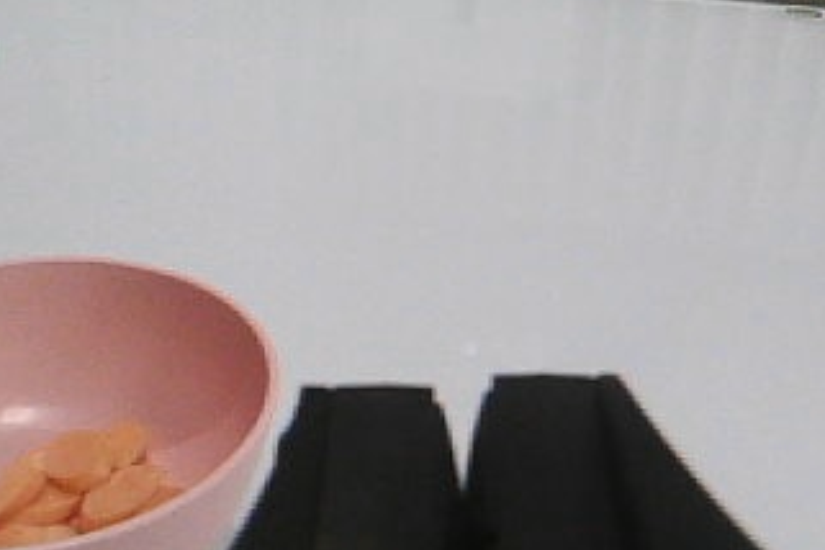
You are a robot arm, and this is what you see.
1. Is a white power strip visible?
No.
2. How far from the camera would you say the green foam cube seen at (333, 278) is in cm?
No green foam cube in view, so I can't say.
